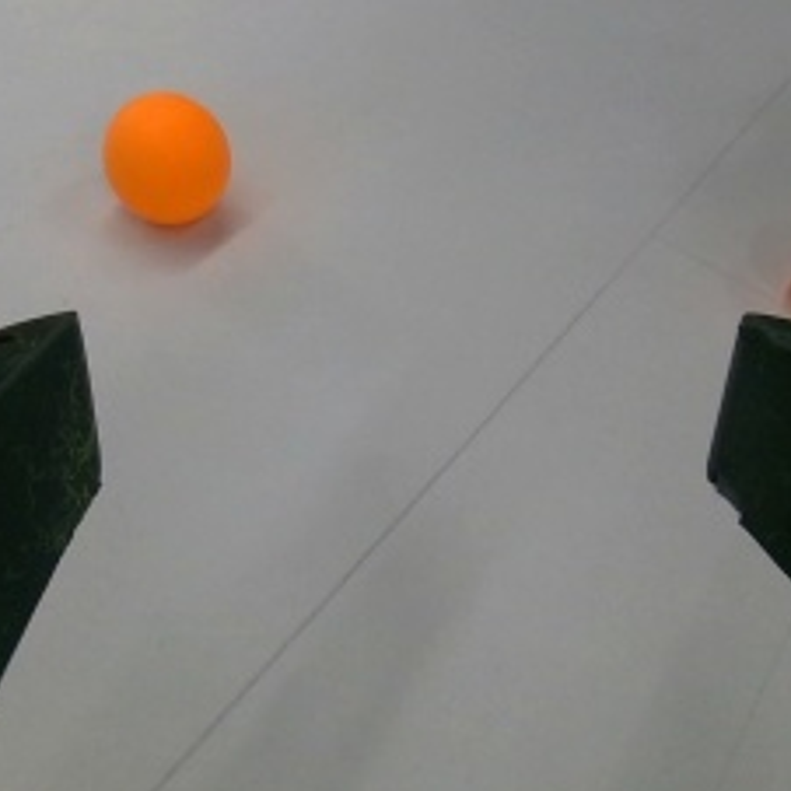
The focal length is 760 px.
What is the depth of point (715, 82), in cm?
34.1
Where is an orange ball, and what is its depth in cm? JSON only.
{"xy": [169, 159], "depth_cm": 22.7}
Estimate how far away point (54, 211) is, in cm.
25.3
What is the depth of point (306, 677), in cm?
16.9
